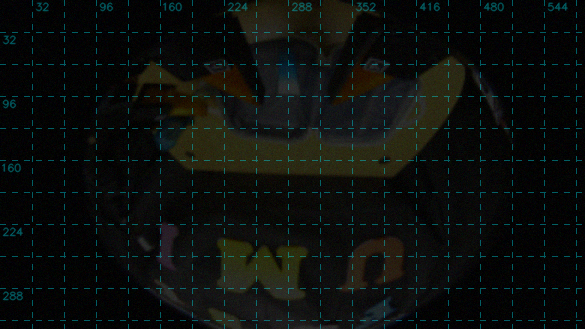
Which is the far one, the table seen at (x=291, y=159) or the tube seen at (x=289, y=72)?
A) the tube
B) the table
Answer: B)
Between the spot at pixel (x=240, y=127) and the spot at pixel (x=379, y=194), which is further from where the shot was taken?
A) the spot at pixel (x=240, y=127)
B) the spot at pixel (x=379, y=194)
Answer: B)
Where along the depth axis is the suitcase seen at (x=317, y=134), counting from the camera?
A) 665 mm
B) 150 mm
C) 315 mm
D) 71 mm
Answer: C)
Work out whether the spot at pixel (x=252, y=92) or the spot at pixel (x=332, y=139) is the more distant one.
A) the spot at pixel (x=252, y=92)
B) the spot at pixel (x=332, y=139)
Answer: B)
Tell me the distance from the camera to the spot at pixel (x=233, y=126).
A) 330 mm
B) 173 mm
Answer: A)
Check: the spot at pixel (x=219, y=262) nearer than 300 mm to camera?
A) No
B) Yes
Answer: A)
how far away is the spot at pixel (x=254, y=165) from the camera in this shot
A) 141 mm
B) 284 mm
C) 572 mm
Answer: C)
